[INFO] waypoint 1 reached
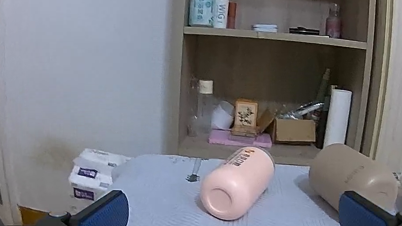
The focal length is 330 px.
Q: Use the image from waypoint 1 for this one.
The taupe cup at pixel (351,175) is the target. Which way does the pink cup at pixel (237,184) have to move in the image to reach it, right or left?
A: Right.
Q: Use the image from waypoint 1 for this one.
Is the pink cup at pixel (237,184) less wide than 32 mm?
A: No.
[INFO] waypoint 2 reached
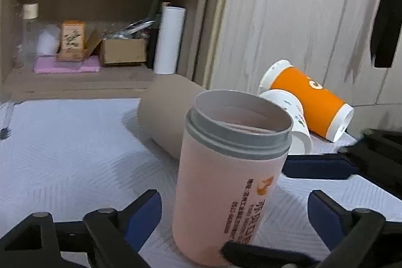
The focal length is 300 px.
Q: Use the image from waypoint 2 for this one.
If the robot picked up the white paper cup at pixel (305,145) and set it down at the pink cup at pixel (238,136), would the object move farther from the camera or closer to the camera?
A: Closer.
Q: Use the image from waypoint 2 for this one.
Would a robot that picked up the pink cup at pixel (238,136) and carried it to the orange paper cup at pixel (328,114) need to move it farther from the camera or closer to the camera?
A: Farther.
